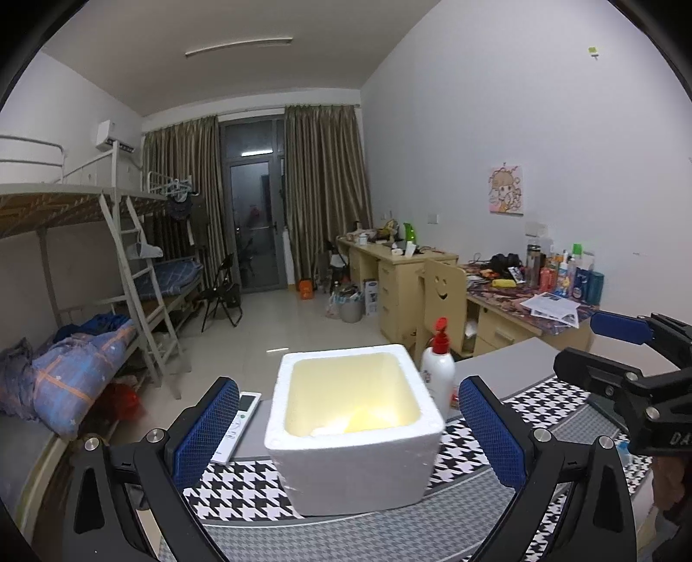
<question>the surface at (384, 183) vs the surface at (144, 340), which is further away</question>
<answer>the surface at (384, 183)</answer>
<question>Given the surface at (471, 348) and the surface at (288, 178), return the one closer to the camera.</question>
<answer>the surface at (471, 348)</answer>
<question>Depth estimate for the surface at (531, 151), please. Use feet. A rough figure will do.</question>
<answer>3 ft</answer>
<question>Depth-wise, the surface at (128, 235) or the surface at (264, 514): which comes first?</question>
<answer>the surface at (264, 514)</answer>
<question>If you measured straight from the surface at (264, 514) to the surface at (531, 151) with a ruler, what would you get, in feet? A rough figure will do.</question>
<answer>6 ft</answer>
